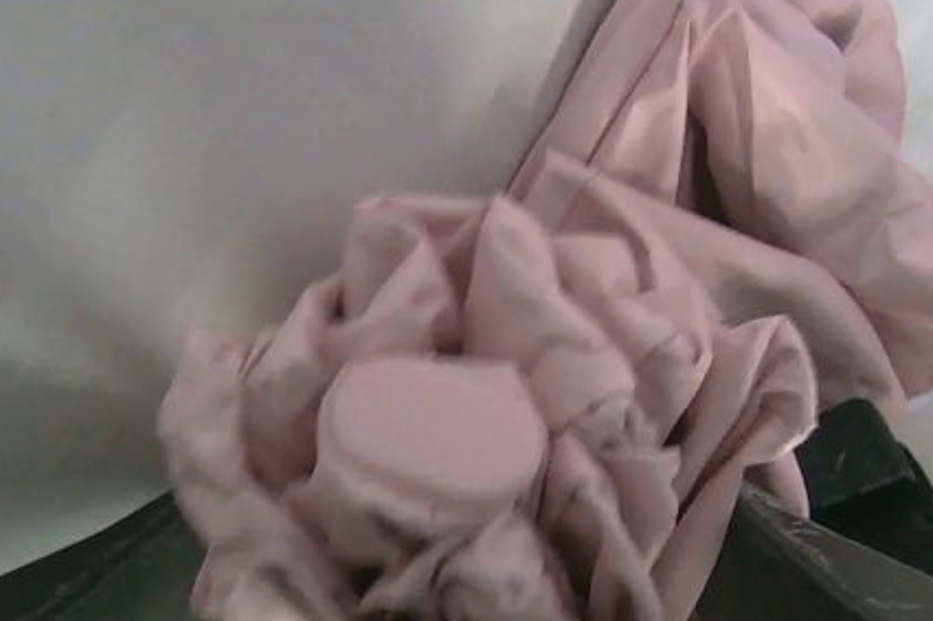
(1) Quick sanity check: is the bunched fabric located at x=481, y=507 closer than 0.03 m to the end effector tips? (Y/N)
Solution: N
